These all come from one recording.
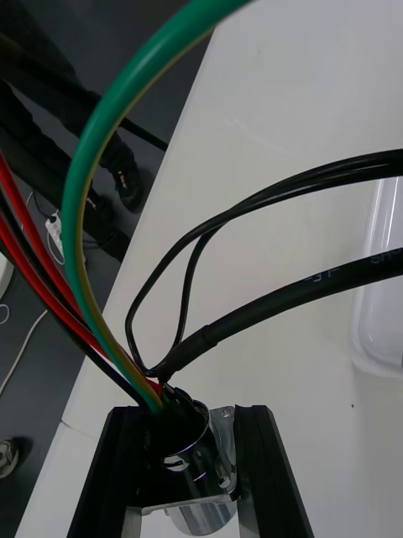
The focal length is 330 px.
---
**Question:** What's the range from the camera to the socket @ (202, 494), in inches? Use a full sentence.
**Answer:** Along the camera's viewing axis, the socket @ (202, 494) is 3.3 in out.

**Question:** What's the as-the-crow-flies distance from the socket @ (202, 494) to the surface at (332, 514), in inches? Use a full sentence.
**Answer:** The vector from the socket @ (202, 494) to the surface at (332, 514) has a length of 8.2 in.

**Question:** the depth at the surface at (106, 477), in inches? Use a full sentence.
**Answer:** As far as I can tell, the surface at (106, 477) is 2.8 in from the camera.

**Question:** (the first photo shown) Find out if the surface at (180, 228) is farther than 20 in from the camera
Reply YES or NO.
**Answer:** NO

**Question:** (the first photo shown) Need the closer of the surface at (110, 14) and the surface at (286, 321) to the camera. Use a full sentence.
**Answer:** In the comparison between the surface at (110, 14) and the surface at (286, 321), the closer to the camera is the surface at (286, 321).

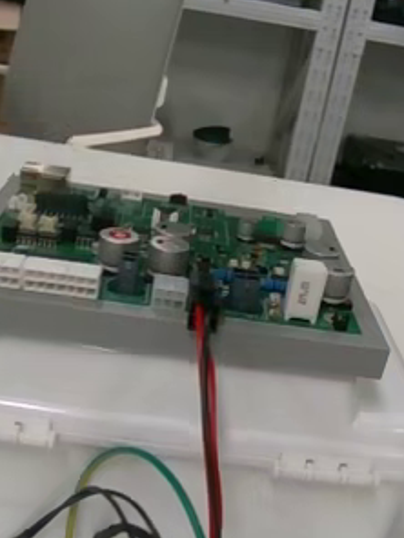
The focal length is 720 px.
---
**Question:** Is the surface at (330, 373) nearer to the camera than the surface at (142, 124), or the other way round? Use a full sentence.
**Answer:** Between the surface at (142, 124) and the surface at (330, 373), the one that comes first in depth is the surface at (330, 373).

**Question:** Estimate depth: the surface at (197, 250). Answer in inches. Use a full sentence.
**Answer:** Looking through the camera, the surface at (197, 250) is about 14.4 in away.

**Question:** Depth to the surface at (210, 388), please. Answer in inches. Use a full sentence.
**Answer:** From the viewpoint of this photo, the surface at (210, 388) is 11.6 in away.

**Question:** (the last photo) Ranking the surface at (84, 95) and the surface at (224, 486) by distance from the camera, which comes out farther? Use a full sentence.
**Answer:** Of the two, the surface at (84, 95) and the surface at (224, 486), the farther is the surface at (84, 95).

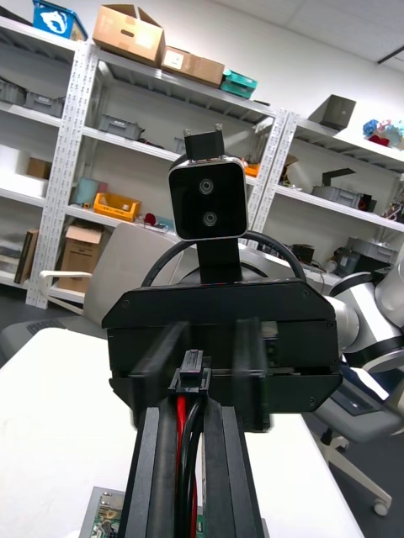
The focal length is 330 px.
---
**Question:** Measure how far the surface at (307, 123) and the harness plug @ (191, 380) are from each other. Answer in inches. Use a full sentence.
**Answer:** The harness plug @ (191, 380) lies at a distance from the surface at (307, 123) of about 100.7 in.

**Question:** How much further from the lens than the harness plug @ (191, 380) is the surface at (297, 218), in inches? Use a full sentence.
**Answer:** Subtracting the depth of the harness plug @ (191, 380) from that of the surface at (297, 218) gives 109.6 in.

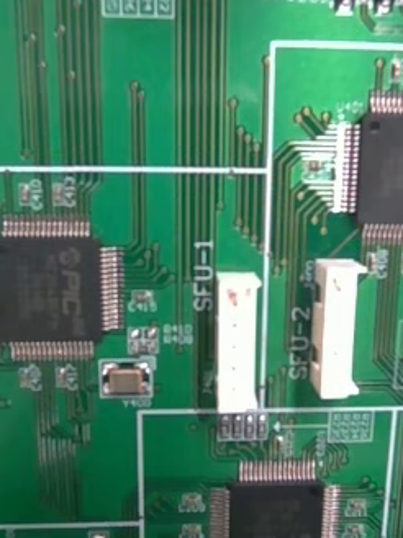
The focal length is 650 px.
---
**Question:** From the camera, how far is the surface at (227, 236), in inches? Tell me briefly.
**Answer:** The surface at (227, 236) is at a depth of 2.4 in.

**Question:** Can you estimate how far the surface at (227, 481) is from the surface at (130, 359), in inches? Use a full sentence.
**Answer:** The estimated distance from the surface at (227, 481) to the surface at (130, 359) is 0.7 in.

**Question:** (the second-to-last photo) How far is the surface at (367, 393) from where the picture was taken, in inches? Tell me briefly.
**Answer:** The scene depth at the surface at (367, 393) is 61.7 in.

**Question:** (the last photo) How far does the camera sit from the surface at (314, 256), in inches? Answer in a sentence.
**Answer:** The distance between the camera and the surface at (314, 256) comes out to 2.4 in.

